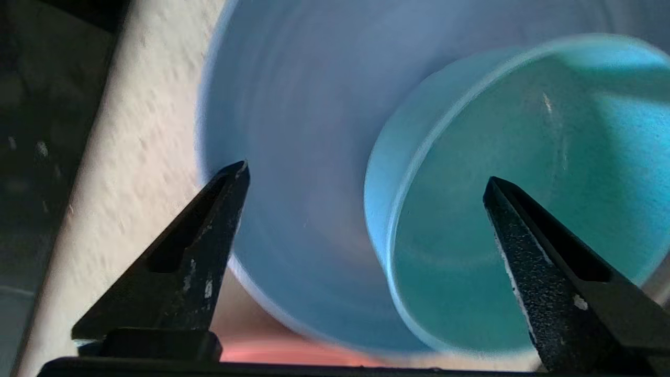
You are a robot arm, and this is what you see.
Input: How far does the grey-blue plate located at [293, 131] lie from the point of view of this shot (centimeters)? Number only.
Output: 15.6
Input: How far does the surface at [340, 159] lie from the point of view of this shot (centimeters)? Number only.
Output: 16.6
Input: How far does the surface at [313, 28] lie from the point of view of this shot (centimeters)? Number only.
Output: 14.4
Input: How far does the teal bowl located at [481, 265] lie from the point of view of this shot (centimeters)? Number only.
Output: 17.7
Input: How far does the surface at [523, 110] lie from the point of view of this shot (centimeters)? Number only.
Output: 16.3
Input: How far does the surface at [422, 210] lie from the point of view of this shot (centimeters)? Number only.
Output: 17.0
